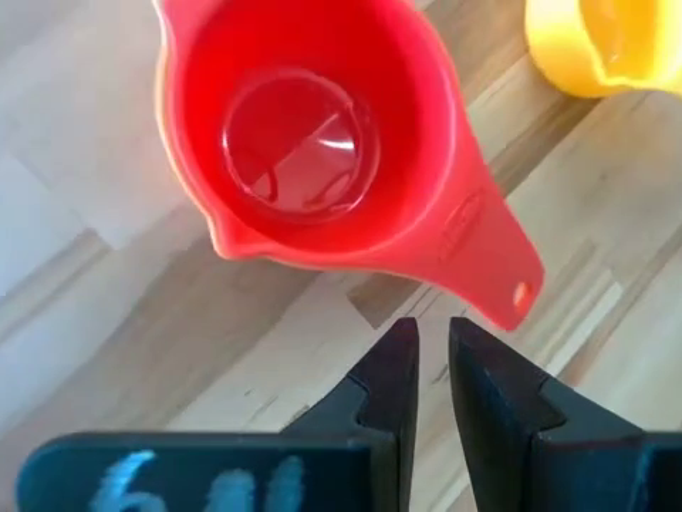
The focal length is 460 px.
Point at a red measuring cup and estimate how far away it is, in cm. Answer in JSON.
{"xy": [321, 142], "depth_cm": 16.9}
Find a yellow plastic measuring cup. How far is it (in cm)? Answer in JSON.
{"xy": [614, 47], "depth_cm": 22.7}
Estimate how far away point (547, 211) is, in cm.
22.3
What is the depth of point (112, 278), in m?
0.154
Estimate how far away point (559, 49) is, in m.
0.194
